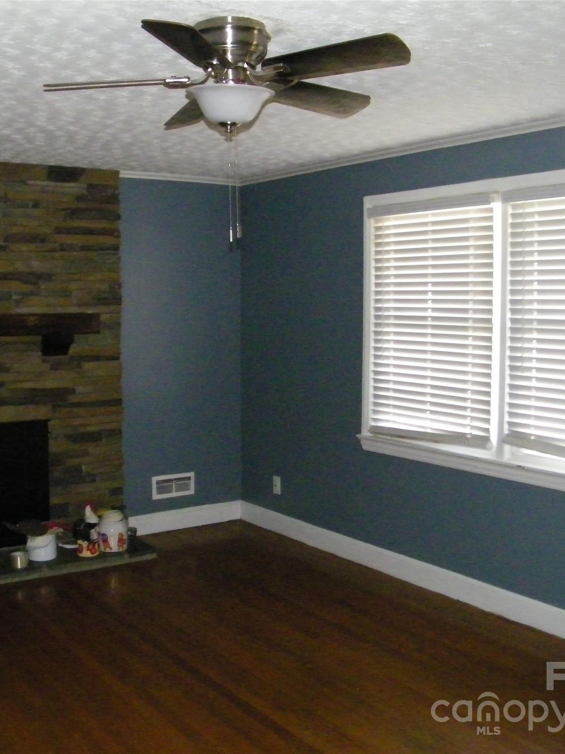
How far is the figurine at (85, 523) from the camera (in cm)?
510.0
